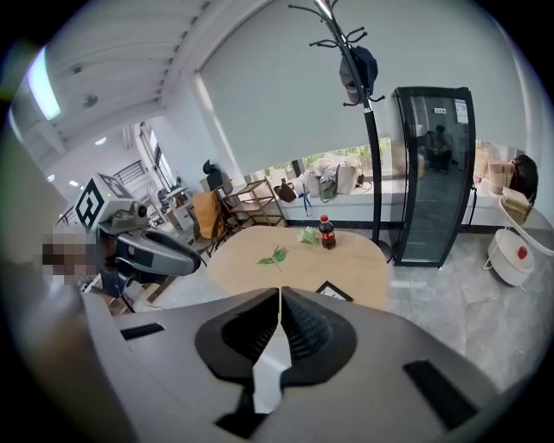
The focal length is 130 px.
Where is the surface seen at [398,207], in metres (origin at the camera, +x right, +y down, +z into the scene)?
(0.781, -0.099, 0.686)

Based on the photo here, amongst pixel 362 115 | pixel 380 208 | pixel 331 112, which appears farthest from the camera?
pixel 331 112

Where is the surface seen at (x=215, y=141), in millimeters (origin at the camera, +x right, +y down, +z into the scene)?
(-898, -1135, 1562)

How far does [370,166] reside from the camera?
110.3 centimetres

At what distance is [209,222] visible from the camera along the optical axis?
1.306 meters

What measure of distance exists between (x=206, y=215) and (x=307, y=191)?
3.615 ft

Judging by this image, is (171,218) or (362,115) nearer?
(362,115)

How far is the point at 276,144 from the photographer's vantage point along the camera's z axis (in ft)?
4.454

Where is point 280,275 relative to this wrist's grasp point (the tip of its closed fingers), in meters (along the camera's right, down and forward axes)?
(0.007, 0.180, 0.440)

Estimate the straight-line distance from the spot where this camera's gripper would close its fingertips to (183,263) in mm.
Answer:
103

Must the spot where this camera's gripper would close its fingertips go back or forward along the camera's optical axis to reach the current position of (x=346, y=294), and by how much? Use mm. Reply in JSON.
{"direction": "forward", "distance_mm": 261}

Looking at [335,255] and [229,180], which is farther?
[229,180]

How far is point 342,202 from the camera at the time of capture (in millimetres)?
1152

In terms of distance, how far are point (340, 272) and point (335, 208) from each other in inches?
35.87

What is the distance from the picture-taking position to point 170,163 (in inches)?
104.90

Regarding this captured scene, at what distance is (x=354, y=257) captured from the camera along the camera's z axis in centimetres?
48.2

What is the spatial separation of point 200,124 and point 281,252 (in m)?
2.070

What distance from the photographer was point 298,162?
1402 mm

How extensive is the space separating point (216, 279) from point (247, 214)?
58.70 inches

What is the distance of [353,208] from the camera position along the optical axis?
1.138 m

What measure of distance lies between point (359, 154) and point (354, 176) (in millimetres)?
321

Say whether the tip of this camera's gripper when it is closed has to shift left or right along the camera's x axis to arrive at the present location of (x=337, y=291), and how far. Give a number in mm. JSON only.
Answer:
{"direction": "right", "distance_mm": 199}

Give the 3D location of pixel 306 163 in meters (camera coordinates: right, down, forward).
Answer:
(0.308, -0.677, 1.409)

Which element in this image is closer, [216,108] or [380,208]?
[380,208]

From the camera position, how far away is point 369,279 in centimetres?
38.0

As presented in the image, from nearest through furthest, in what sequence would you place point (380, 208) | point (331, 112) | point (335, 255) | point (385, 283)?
point (385, 283) → point (335, 255) → point (380, 208) → point (331, 112)

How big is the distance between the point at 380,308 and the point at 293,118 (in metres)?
1.523
